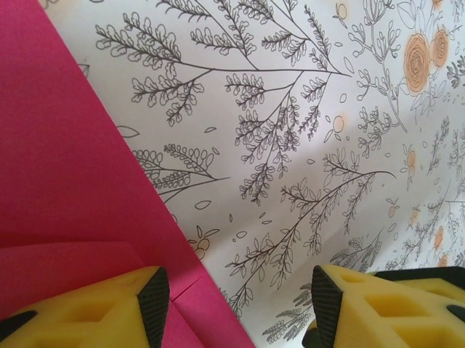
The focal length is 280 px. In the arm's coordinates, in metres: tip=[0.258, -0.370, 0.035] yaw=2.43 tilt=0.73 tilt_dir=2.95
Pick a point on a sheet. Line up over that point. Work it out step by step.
Sheet: at (293, 127)
Spot straight below the gripper: (209, 259)
Error right in the image ~ 0.044 m
Error up in the image ~ 0.050 m
Image right, in the arm's axes = (cos(yaw), sin(yaw)) = (cos(2.43), sin(2.43)) = (-0.757, 0.653)
Image up, in the arm's axes = (-sin(yaw), cos(yaw)) = (-0.653, -0.757)
Move = error right * image right + error up * image up = 0.044 * (-0.757, 0.653) + 0.050 * (-0.653, -0.757) = (-0.066, -0.009) m
New position = tip + move = (0.258, -0.370) + (-0.066, -0.009) = (0.192, -0.379) m
Distance to move = sqrt((-0.066)**2 + (-0.009)**2) = 0.067 m
Lined up before moving (within 0.02 m)? 0.067 >= 0.02, so no
